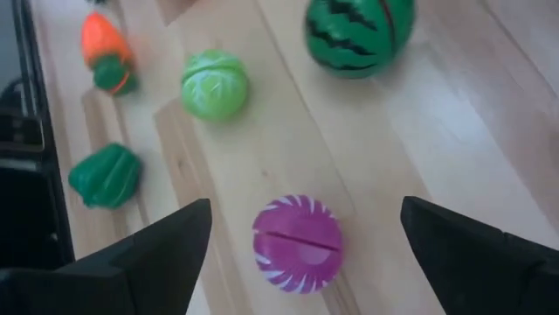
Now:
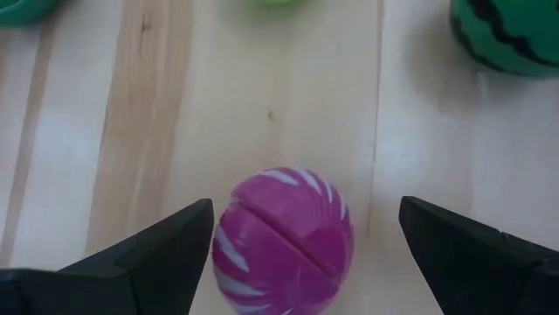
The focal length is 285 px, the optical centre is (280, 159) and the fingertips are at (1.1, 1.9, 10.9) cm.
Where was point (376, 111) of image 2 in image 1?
[320, 134]
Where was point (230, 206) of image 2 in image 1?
[253, 236]
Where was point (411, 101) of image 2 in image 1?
[337, 115]
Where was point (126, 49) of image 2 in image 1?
[176, 180]
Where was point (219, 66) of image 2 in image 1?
[225, 162]
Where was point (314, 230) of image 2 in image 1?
[295, 225]
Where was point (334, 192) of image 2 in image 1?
[304, 198]
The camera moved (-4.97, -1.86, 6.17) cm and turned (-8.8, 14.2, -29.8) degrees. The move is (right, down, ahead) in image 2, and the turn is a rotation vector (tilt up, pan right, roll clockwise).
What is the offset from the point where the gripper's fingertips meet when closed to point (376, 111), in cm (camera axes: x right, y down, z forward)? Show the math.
Same point in image 1: (320, 134)
Lens distortion: small
Without the rotation = (320, 134) rotated by (8.8, -14.2, 29.8) degrees = (271, 97)
Parallax in x = 271 - 376 = -105 px
Pixels from centre = 271 - 280 = -9 px
Depth = (focal length * move right - pixels from centre * move ahead) / parallax = (285 * (-4.97) - (-9) * 6.17) / (-105) = (-1416.45 - (-55.53)) / (-105) = -1360.92 / (-105) = 13.0 cm
Right of the camera = (x - centre x) * depth / focal length = (376 - 280) * 13.0 / 285 = 4.4 cm
Down from the camera = (y - centre y) * depth / focal length = (111 - 159) * 13.0 / 285 = -2.2 cm
From the fingertips = (right, down, depth) - fingertips = (4.4, -2.2, 13.0) - (1.1, 1.9, 10.9) = (3.3, -4.1, 2.1) cm
Would the fingertips close on that exact spot? no
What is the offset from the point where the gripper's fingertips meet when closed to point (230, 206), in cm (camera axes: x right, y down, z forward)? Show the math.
Same point in image 1: (253, 236)
Lens distortion: small
Without the rotation = (253, 236) rotated by (8.8, -14.2, 29.8) degrees = (157, 153)
Parallax in x = 157 - 230 = -73 px
Pixels from centre = 157 - 280 = -123 px
Depth = (focal length * move right - pixels from centre * move ahead) / parallax = (285 * (-4.97) - (-123) * 6.17) / (-73) = (-1416.45 - (-758.91)) / (-73) = -657.54 / (-73) = 9.0 cm
Right of the camera = (x - centre x) * depth / focal length = (230 - 280) * 9.0 / 285 = -1.6 cm
Down from the camera = (y - centre y) * depth / focal length = (206 - 159) * 9.0 / 285 = 1.5 cm
From the fingertips = (right, down, depth) - fingertips = (-1.6, 1.5, 9.0) - (1.1, 1.9, 10.9) = (-2.7, -0.4, -1.9) cm
Would the fingertips close on that exact spot? maybe
